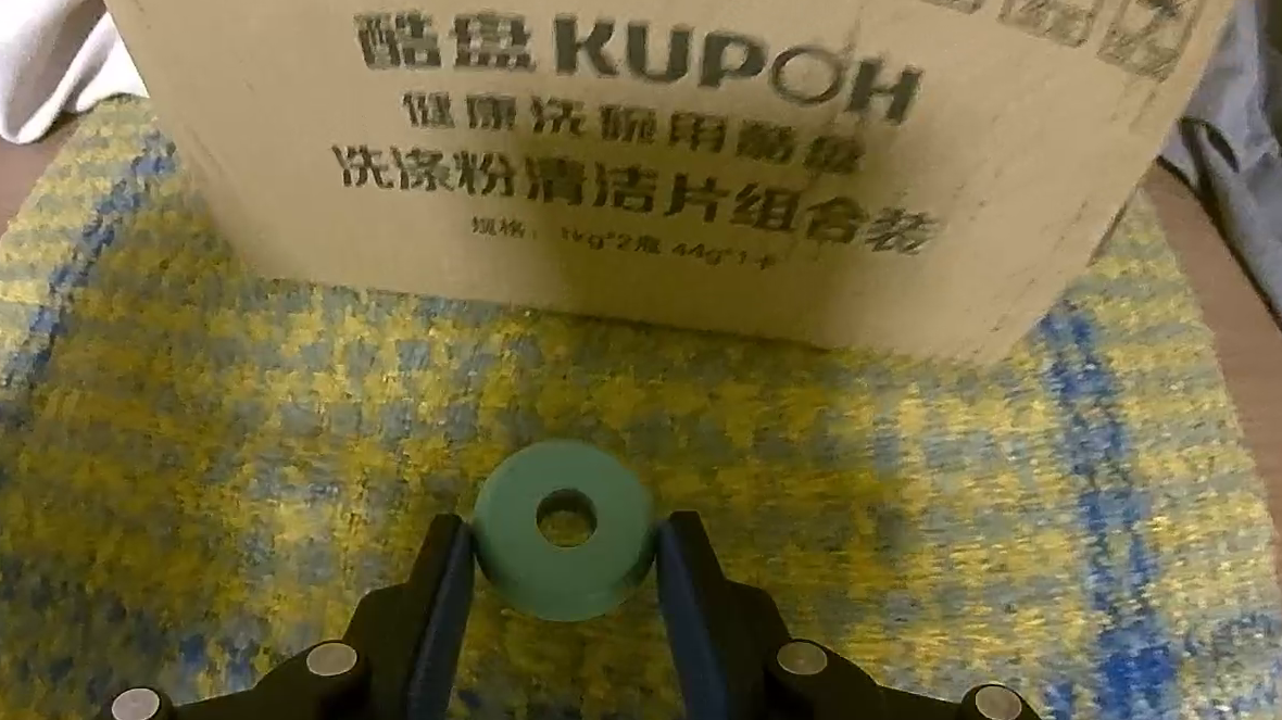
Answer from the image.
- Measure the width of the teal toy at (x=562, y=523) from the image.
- It measures about 3.3 cm.
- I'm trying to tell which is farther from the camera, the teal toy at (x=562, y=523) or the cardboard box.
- I think the teal toy.
